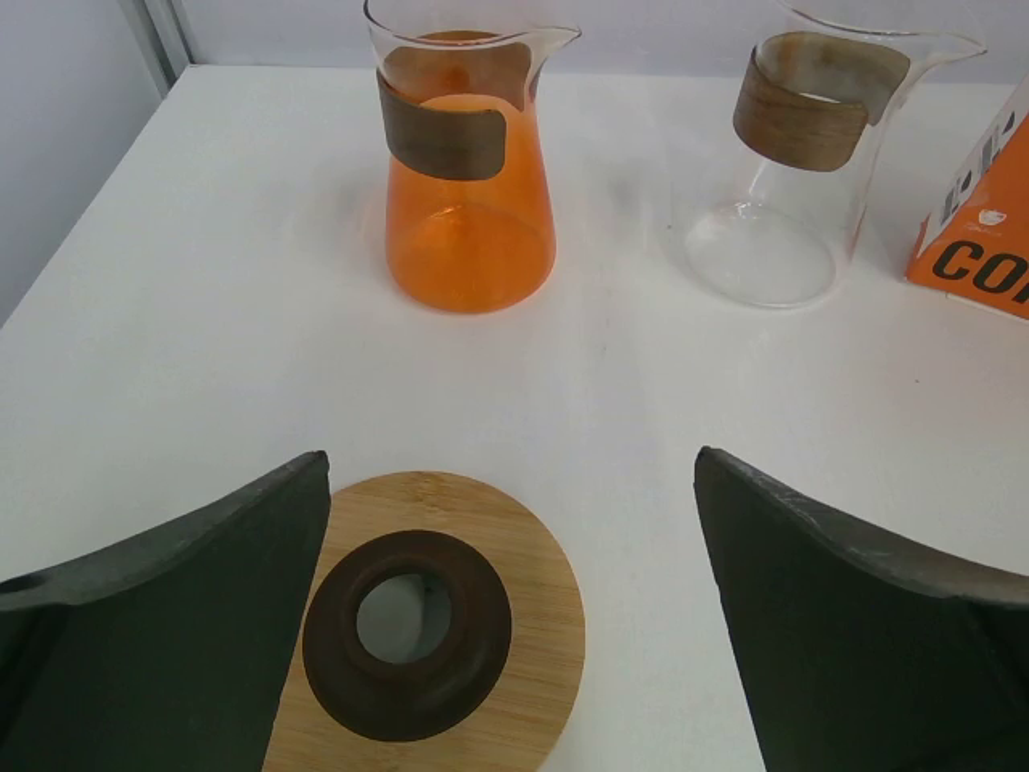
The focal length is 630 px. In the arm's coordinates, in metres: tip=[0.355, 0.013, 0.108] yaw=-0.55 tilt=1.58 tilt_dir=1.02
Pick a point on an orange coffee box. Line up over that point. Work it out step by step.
Orange coffee box: pixel (973, 242)
Where the gripper would land: (514, 603)
Offset right in the image ≈ 0.221 m
Offset up in the image ≈ 0.165 m
Image right, in the arm's axes = (cos(yaw), sin(yaw)) = (cos(-0.55), sin(-0.55)) = (0.853, -0.523)
Image up, in the arm's axes = (-sin(yaw), cos(yaw)) = (0.523, 0.853)
Move = offset right × image right + offset up × image up = 0.221 × (0.853, -0.523) + 0.165 × (0.523, 0.853) = (0.275, 0.025) m
New position = tip + move = (0.355, 0.013) + (0.275, 0.025) = (0.630, 0.038) m
Length of the move = √(0.275² + 0.025²) = 0.276 m
Lined up before the move (within 0.02 m)? 0.276 ≥ 0.02, so no
